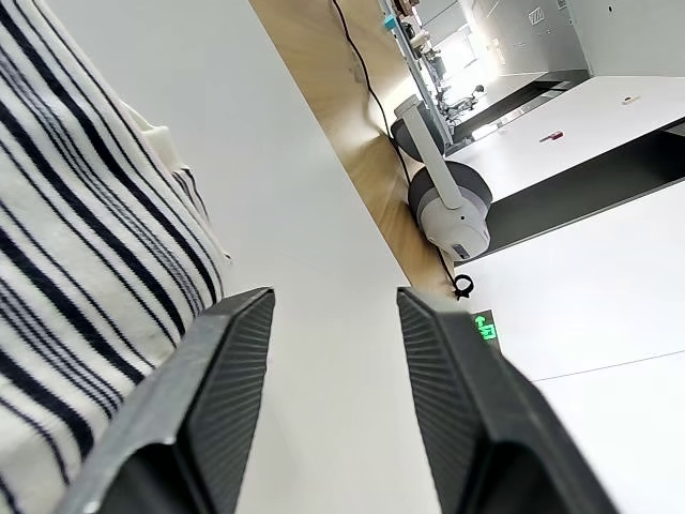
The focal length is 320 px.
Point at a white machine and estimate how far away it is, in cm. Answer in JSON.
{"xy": [451, 197], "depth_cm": 45.1}
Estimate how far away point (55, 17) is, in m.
0.122
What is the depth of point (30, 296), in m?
0.086
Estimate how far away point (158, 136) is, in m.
0.141
